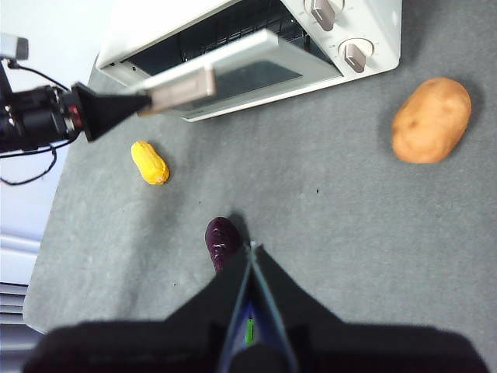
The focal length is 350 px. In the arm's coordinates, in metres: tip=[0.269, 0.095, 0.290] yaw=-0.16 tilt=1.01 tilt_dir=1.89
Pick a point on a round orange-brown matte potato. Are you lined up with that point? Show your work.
Round orange-brown matte potato: pixel (431, 119)
Going straight down, the gripper lands at: (424, 324)
Gap right in the image: about 0.056 m
Gap up in the image: about 0.174 m
Image right, in the arm's axes = (cos(yaw), sin(yaw)) = (cos(-0.16), sin(-0.16)) = (0.987, -0.159)
Image up, in the arm's axes = (-sin(yaw), cos(yaw)) = (0.159, 0.987)
Move = gap right * image right + gap up * image up = 0.056 * (0.987, -0.159) + 0.174 * (0.159, 0.987) = (0.083, 0.163) m
Target = tip + move = (0.269, 0.095) + (0.083, 0.163) = (0.352, 0.258) m
Distance to move = sqrt(0.083^2 + 0.163^2) = 0.183 m
Lined up (within 0.02 m)? 0.183 >= 0.02, so no
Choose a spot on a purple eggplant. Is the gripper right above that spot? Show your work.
Purple eggplant: pixel (222, 242)
Going straight down, the gripper lands at: (424, 324)
Gap right in the image: about -0.223 m
Gap up in the image: about 0.110 m
Image right, in the arm's axes = (cos(yaw), sin(yaw)) = (cos(-0.16), sin(-0.16)) = (0.987, -0.159)
Image up, in the arm's axes = (-sin(yaw), cos(yaw)) = (0.159, 0.987)
Move = gap right * image right + gap up * image up = -0.223 * (0.987, -0.159) + 0.110 * (0.159, 0.987) = (-0.203, 0.144) m
Target = tip + move = (0.269, 0.095) + (-0.203, 0.144) = (0.066, 0.239) m
Distance to move = sqrt((-0.203)^2 + 0.144^2) = 0.249 m
Lined up (within 0.02 m)? 0.249 >= 0.02, so no
